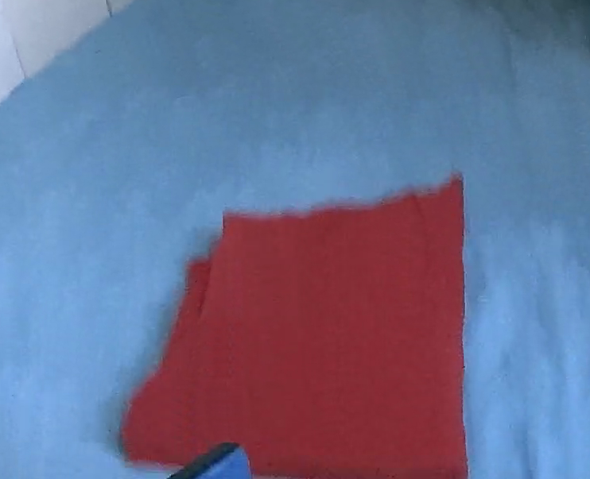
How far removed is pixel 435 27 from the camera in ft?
3.573

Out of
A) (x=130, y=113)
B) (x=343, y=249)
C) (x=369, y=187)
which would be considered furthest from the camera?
(x=130, y=113)

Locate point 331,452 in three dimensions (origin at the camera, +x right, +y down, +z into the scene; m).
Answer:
(0.019, 0.125, 0.334)

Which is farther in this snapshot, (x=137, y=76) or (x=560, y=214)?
(x=137, y=76)

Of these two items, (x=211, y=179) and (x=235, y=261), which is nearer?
(x=235, y=261)

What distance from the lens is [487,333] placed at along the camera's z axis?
416 millimetres

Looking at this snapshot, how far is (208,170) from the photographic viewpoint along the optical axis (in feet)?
2.314

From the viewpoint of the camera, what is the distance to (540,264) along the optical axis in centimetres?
48.0

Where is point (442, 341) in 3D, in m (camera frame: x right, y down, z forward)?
(0.098, 0.068, 0.386)

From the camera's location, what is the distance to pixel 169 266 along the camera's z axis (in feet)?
1.799

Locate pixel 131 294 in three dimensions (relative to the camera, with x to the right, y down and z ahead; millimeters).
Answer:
(-148, 45, 519)

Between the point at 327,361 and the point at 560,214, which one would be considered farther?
the point at 560,214

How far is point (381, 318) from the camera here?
0.412 m

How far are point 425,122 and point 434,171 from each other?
133 mm

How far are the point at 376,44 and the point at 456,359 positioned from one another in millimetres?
794

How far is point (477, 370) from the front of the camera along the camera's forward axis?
0.385 m

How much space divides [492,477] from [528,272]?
21.3 cm

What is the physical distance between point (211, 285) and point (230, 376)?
93 millimetres

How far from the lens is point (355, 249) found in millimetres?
477

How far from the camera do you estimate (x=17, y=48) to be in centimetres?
137.8

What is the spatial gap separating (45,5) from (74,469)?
1482 mm

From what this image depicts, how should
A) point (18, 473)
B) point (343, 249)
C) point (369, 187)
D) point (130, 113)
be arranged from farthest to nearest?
point (130, 113), point (369, 187), point (343, 249), point (18, 473)

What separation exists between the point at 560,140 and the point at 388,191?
0.806 ft
